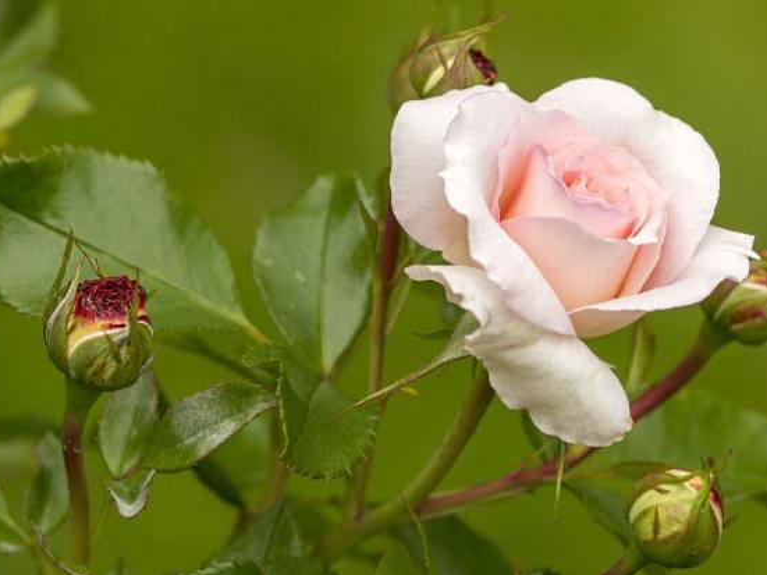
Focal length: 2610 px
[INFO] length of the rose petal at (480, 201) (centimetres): 4.1
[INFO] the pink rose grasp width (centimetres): 6.6
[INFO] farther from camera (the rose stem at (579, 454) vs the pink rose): rose stem
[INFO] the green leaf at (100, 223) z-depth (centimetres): 52.5
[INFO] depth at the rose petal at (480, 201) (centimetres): 45.7
